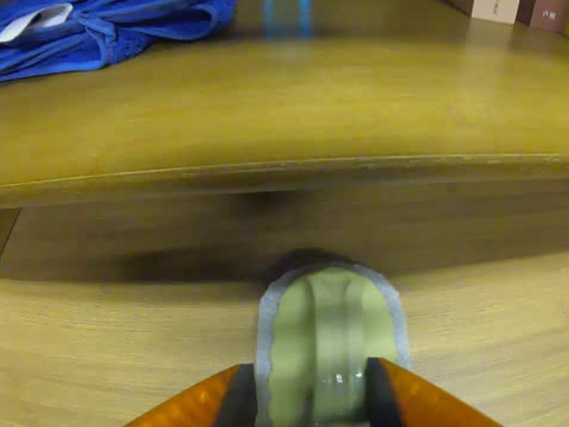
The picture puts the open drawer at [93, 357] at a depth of 194 millimetres.
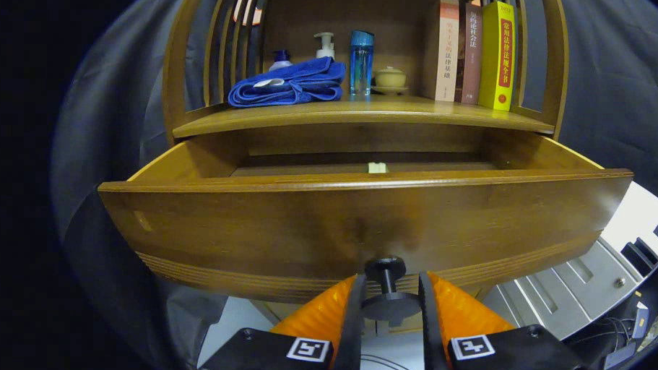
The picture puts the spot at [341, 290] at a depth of 120 millimetres.
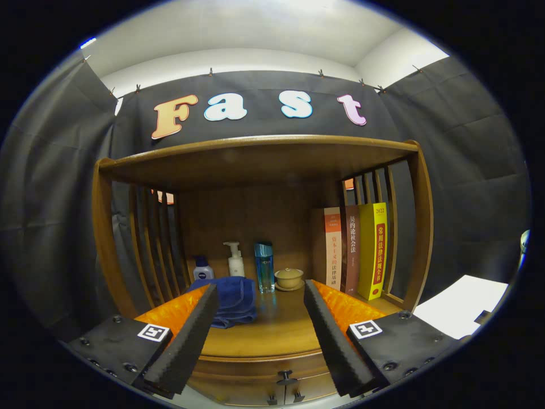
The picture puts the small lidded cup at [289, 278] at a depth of 469 millimetres.
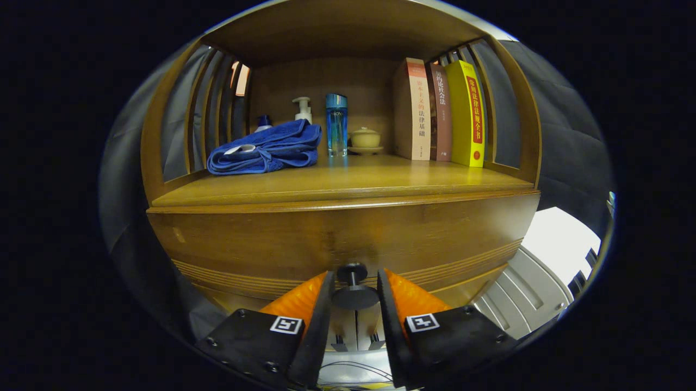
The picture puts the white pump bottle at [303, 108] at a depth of 374 millimetres.
